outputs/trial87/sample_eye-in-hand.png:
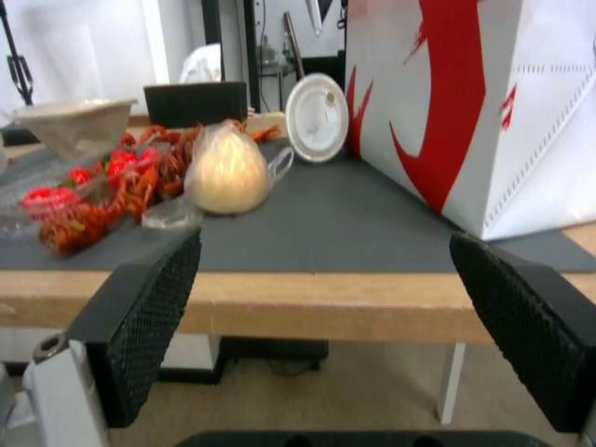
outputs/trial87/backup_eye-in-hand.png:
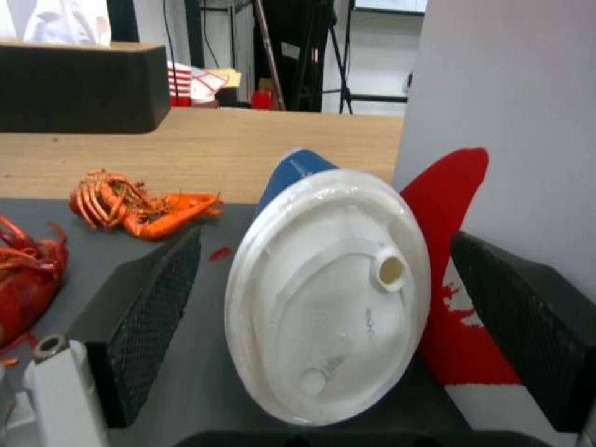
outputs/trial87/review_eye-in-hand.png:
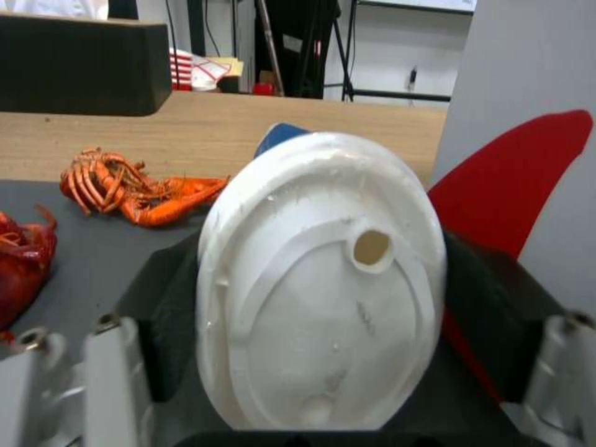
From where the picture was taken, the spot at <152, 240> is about 0.205m away.
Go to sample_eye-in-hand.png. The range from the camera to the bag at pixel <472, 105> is 0.228m.
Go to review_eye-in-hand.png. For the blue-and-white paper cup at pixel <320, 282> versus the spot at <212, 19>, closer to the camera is the blue-and-white paper cup at pixel <320, 282>.
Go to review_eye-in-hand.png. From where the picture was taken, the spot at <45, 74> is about 0.342m away.
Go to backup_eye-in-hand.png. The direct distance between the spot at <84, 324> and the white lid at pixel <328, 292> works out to 0.073m.
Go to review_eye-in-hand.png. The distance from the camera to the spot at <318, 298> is 0.097m.
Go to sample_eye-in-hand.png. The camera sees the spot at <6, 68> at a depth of 0.849m.
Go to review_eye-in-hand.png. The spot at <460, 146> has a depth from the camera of 0.132m.
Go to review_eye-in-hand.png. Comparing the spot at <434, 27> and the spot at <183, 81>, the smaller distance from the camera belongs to the spot at <183, 81>.
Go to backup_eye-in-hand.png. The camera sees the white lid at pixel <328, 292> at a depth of 0.109m.
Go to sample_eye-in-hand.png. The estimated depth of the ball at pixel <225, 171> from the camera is 0.298m.
